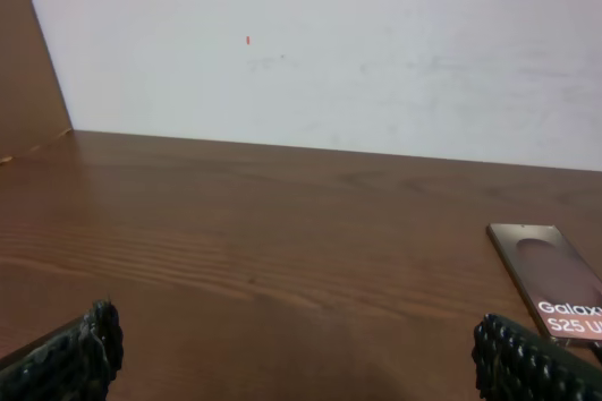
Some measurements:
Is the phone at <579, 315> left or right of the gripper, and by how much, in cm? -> 23.1 cm to the right.
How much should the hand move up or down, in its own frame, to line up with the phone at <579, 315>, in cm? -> 14.6 cm down.
